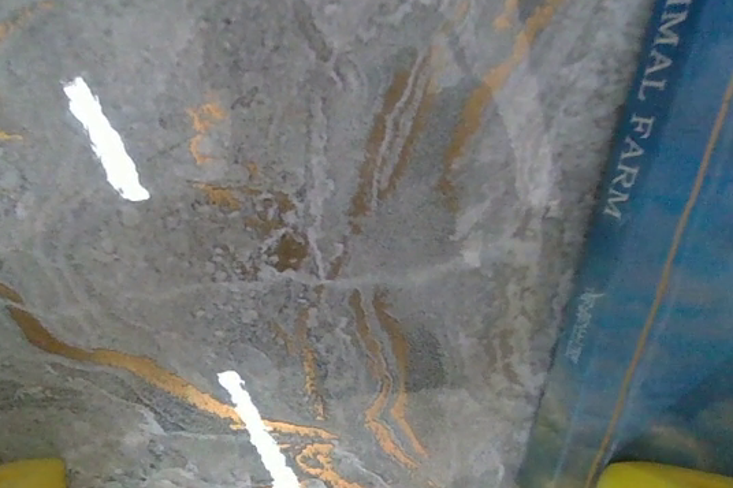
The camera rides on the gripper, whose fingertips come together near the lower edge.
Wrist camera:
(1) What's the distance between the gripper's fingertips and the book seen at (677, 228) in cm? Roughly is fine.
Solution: 7 centimetres.
